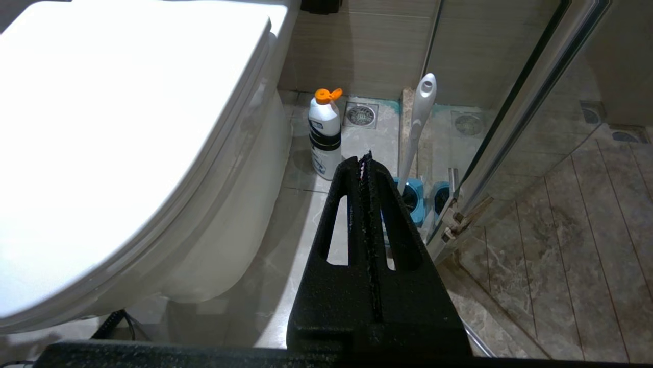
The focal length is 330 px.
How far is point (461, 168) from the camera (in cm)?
42.0
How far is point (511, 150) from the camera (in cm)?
31.4
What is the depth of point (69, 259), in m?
0.293
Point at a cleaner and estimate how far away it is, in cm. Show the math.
Pixel: (325, 134)
Edges: (308, 134), (341, 134)
Span in pixels = 341 − 308 = 33 px
Actual span ≈ 7.2 cm
Depth = focal length × actual span ÷ span in pixels = 330 × 7.2 ÷ 33 = 72.0 cm
